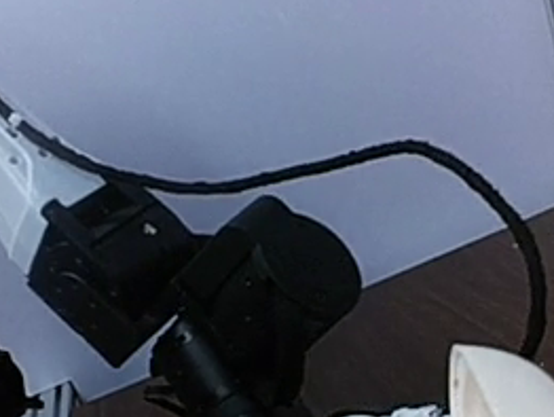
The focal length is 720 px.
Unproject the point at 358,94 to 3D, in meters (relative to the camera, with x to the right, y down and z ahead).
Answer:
(0.092, -0.131, 0.810)

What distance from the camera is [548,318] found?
0.61 meters

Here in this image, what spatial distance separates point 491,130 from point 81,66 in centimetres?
49.2

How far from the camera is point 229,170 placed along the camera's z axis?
0.79m

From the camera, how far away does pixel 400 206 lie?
84.2cm

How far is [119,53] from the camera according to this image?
737 millimetres

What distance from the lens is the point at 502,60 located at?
0.85 meters

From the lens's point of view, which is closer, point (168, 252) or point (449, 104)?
point (168, 252)

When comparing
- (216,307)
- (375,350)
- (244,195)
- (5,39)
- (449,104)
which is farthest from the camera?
(449,104)

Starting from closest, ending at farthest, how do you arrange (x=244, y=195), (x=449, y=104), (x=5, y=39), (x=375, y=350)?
(x=375, y=350), (x=5, y=39), (x=244, y=195), (x=449, y=104)

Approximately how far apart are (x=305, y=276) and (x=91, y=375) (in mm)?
558

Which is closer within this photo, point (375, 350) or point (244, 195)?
point (375, 350)

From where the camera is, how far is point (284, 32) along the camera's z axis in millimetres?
776

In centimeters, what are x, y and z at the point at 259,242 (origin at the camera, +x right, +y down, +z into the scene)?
(-0.8, 1.5, 32.5)

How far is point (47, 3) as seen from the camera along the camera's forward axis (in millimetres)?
709

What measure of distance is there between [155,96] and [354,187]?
0.25 meters

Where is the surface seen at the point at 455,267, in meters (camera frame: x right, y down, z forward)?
(0.196, 0.065, 0.770)

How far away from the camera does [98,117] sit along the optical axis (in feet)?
2.45

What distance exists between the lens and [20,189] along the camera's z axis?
366 millimetres

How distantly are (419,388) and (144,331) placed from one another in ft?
0.98

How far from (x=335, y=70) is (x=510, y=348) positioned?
1.227 feet
